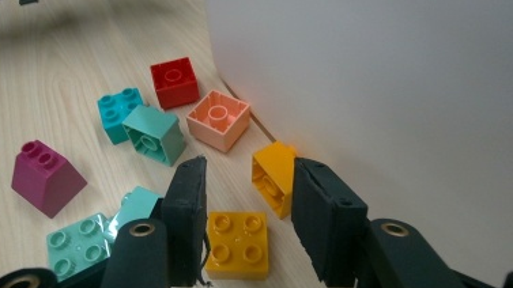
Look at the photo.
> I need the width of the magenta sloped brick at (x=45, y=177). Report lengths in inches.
About 1.6 inches.
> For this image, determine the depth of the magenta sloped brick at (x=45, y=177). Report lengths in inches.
Its depth is about 6.7 inches.
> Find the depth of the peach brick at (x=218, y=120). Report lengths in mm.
Roughly 197 millimeters.
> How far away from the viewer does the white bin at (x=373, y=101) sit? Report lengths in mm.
About 103 millimeters from the camera.
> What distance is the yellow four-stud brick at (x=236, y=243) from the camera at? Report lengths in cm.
Its depth is about 15.0 centimeters.
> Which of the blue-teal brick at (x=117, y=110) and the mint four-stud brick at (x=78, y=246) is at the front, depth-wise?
The mint four-stud brick sits closer.
